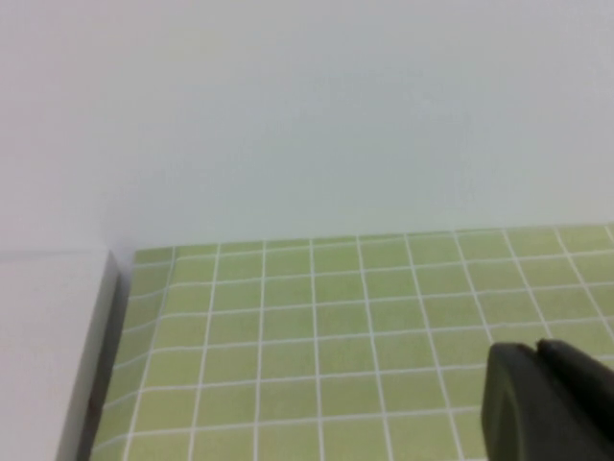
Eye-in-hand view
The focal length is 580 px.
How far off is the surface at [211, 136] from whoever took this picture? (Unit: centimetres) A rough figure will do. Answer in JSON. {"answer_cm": 59}
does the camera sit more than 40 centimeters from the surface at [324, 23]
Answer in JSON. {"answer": true}
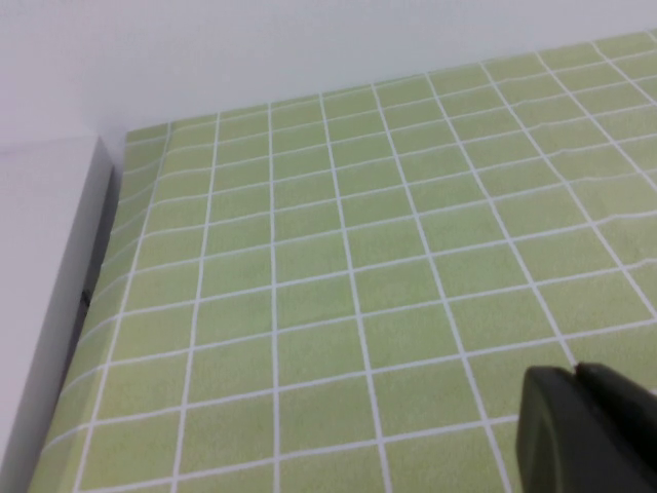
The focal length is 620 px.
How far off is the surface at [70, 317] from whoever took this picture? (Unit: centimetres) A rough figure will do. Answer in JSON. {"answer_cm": 48}
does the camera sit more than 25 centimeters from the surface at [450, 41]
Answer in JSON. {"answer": true}
